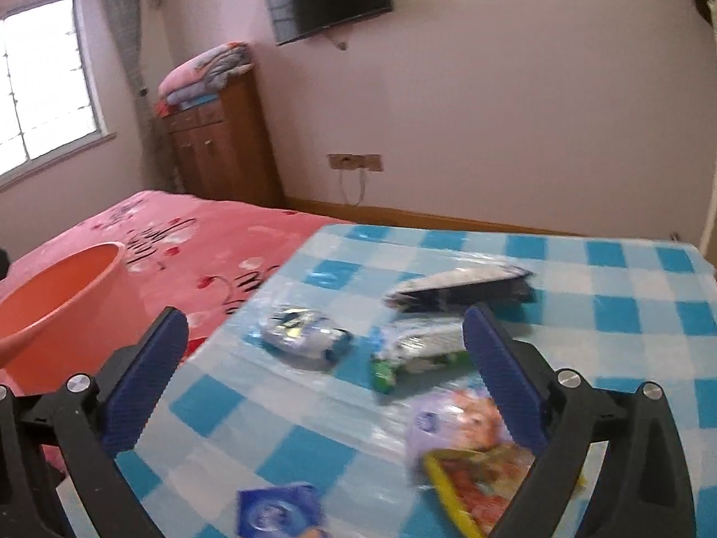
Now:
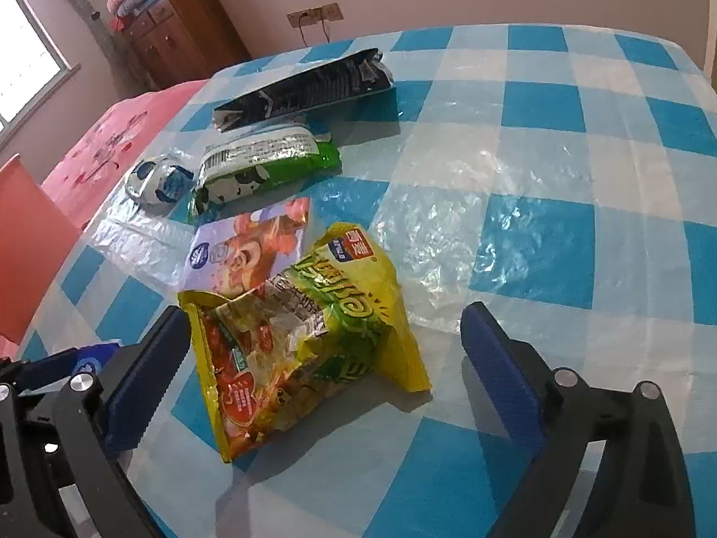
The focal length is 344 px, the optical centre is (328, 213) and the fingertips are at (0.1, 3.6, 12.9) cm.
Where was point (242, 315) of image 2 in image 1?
[498, 460]
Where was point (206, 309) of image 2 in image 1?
[449, 460]
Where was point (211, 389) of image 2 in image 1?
[462, 512]
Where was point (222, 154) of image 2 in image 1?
[414, 337]
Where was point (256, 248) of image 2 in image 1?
[483, 417]
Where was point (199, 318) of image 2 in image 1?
[440, 466]
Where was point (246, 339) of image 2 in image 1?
[495, 475]
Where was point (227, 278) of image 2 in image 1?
[464, 439]
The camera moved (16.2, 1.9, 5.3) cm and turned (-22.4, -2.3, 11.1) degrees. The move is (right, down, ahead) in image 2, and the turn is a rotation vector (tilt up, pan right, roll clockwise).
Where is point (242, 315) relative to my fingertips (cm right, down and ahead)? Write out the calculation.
Same point in image 1: (498, 460)
Lens distortion: too large to triangulate
Depth by eye ~ 13.1 cm
Right of the camera ~ -3.5 cm
Down from the camera ~ 4.1 cm
Offset = (right, down, depth) - fingertips = (-3.5, 4.1, 13.1) - (0.1, 3.6, 12.9) = (-3.6, 0.5, 0.2) cm
Would the fingertips close on that exact spot? maybe
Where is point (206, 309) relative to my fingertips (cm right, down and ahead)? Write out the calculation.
Same point in image 1: (449, 460)
Lens distortion: too large to triangulate
Depth by eye ~ 15.0 cm
Right of the camera ~ -5.8 cm
Down from the camera ~ 4.5 cm
Offset = (right, down, depth) - fingertips = (-5.8, 4.5, 15.0) - (0.1, 3.6, 12.9) = (-5.9, 0.9, 2.1) cm
Would the fingertips close on that exact spot? no
